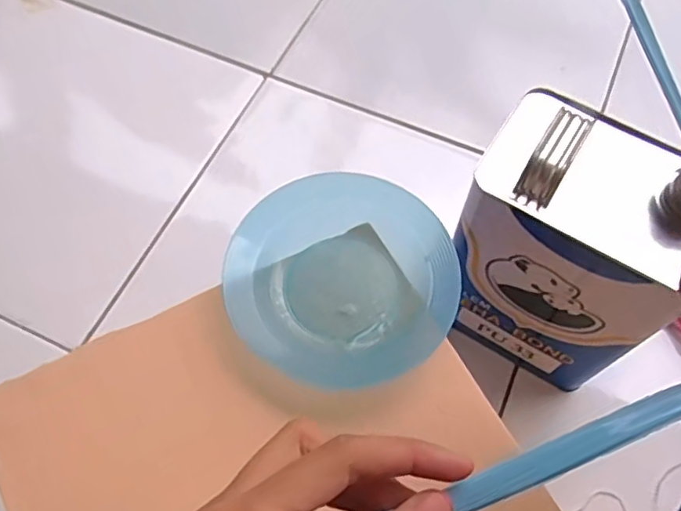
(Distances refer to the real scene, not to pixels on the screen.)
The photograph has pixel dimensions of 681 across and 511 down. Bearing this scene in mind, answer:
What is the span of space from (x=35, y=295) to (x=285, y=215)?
0.402 meters

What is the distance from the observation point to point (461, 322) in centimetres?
57.0

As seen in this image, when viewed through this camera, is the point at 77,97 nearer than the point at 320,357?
No

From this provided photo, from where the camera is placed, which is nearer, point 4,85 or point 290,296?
point 290,296

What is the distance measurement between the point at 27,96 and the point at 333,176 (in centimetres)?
48.7

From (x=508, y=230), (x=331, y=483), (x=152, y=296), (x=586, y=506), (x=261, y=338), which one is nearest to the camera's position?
(x=331, y=483)

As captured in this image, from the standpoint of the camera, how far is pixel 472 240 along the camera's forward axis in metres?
0.450

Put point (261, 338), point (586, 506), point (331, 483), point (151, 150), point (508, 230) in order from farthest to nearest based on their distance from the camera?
1. point (151, 150)
2. point (586, 506)
3. point (508, 230)
4. point (261, 338)
5. point (331, 483)

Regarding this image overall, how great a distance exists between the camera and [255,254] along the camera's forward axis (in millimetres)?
344

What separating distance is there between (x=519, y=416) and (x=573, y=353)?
0.130 m

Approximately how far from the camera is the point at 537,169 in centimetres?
39.1

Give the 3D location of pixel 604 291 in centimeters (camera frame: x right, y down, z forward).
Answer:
(18.0, 2.4, 40.4)

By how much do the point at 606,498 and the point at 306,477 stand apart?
44.9 cm

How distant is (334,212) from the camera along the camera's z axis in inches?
14.15

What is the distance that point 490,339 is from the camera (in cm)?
56.3

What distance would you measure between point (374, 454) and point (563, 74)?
2.327ft

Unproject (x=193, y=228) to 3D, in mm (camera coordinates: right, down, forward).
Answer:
(-163, -30, 665)

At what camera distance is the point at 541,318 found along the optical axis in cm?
48.1

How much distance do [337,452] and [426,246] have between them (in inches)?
7.30

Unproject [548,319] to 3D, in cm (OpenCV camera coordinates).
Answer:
(16.7, 5.1, 47.5)

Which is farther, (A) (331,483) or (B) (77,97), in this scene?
(B) (77,97)

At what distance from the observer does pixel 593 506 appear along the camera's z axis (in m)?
0.526

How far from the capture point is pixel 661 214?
394mm
